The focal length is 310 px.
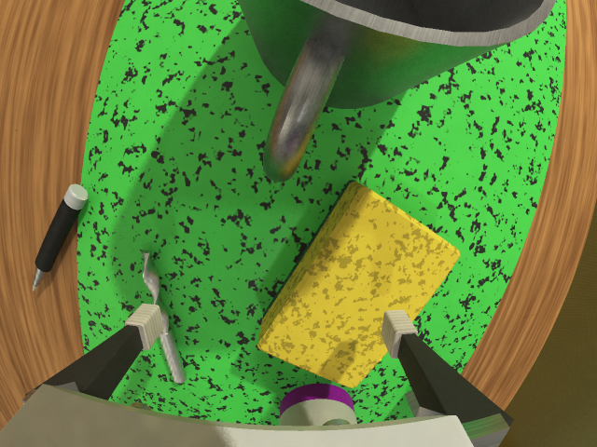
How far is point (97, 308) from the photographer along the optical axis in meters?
0.170

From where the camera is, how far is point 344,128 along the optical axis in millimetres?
145

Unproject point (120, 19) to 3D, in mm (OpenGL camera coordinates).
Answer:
(-102, 118, -127)

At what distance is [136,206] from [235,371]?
12.0 centimetres

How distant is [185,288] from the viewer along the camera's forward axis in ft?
0.543

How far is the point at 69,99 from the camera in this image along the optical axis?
0.454ft

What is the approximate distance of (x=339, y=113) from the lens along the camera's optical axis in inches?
5.65

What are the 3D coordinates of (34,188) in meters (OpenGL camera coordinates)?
(-0.178, 0.024, -0.151)

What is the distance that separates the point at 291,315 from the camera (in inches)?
5.24

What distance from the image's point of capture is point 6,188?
150 millimetres

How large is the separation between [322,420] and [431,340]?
0.282ft

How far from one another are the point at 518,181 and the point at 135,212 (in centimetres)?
22.6

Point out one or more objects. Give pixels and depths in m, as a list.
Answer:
- marker [59,231]: 0.144 m
- sponge [354,286]: 0.130 m

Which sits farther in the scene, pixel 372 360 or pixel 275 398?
pixel 275 398

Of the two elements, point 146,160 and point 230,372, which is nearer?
point 146,160

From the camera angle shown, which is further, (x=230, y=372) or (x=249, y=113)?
(x=230, y=372)

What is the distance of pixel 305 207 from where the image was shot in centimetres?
15.5

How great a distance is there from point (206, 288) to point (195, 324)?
2.7 cm
